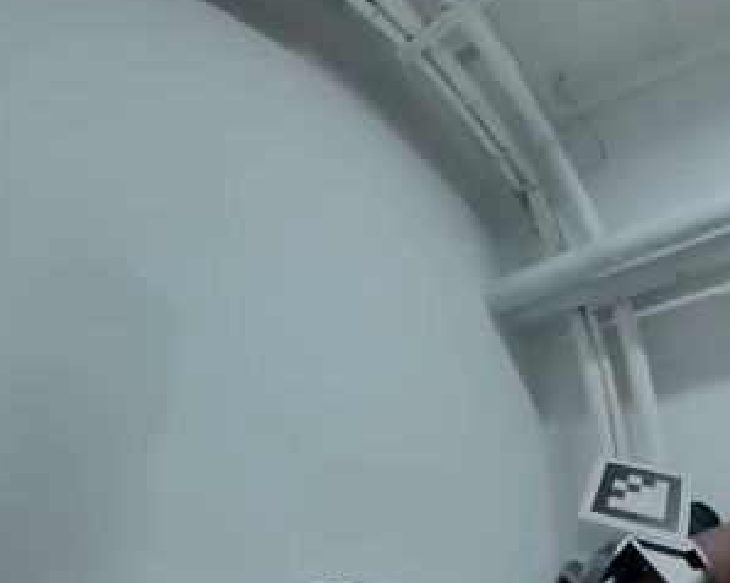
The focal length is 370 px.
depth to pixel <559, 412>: 1.532 m
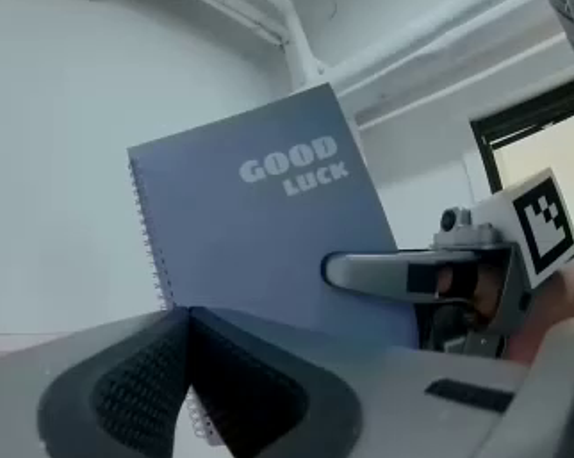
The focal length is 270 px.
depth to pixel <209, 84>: 1.366 m
